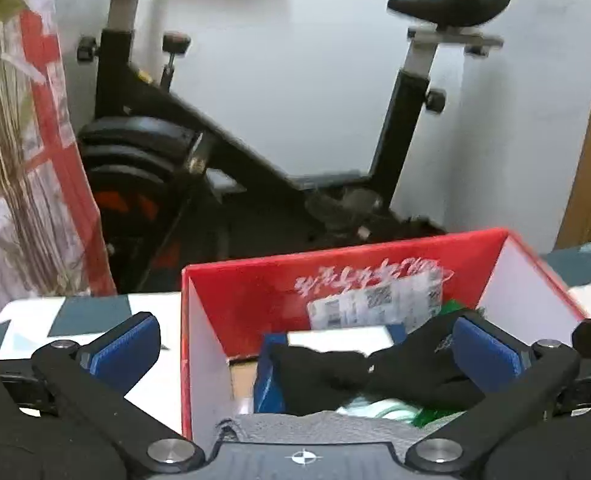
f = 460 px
**Find the distance between the spot at <44, 154> and the camera. (in cm)**
60.4 centimetres

**Note to self: check how much farther the spot at <334, 49> is from the camera than the spot at <489, 386>. (in cm)**
93.6 centimetres

**Is the spot at <349, 224> nearer the camera than the spot at <179, 60>, or is it the reverse?**
The spot at <349, 224>

